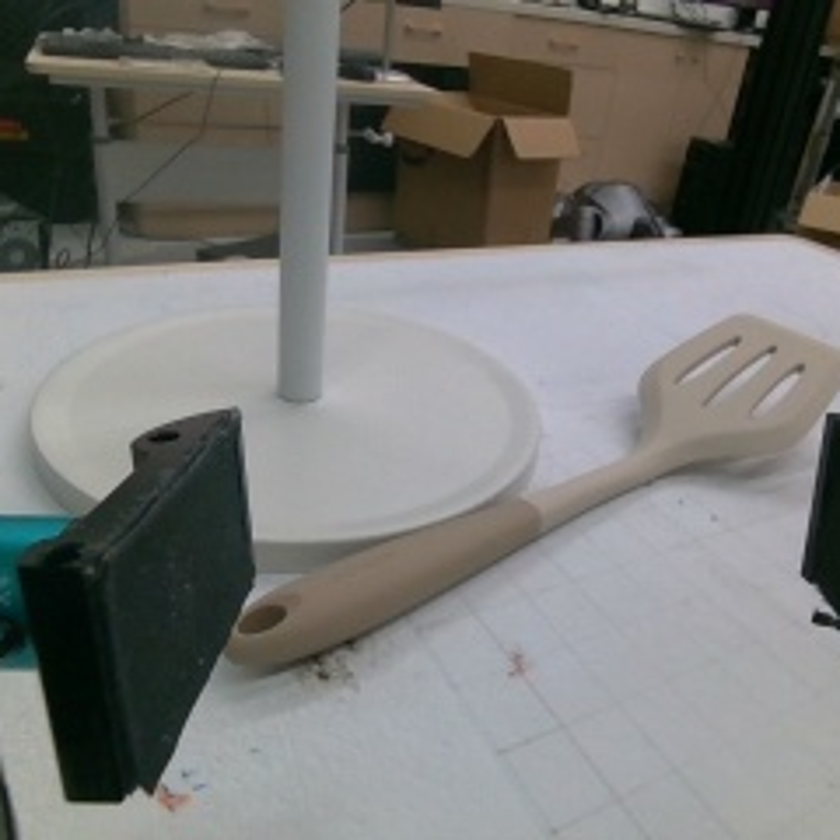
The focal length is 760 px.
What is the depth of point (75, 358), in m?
0.33
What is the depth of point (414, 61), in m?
2.52
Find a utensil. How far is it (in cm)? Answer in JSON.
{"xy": [740, 390], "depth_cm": 34.7}
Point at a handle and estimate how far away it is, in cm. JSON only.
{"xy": [376, 586], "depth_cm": 22.5}
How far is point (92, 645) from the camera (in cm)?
6.3
